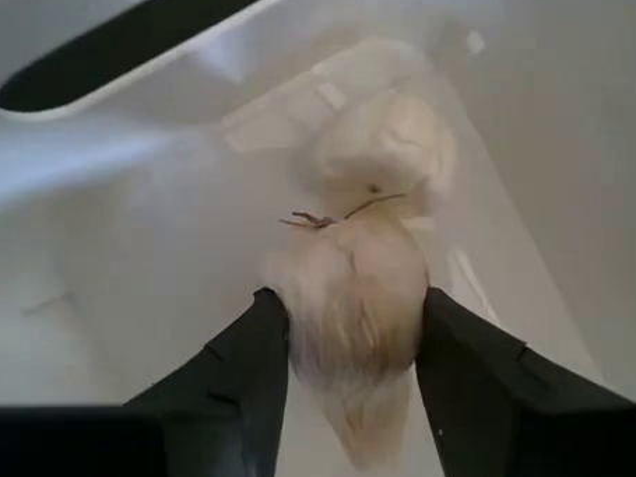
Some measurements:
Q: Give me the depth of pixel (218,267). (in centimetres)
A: Depth: 13 cm.
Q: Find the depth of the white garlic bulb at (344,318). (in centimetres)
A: It's roughly 9 cm from the lens.
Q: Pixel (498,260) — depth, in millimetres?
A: It's about 138 mm away.
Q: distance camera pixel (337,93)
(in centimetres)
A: Roughly 13 cm.
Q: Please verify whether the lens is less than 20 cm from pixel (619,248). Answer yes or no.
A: yes
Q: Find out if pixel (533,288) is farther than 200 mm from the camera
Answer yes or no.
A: no
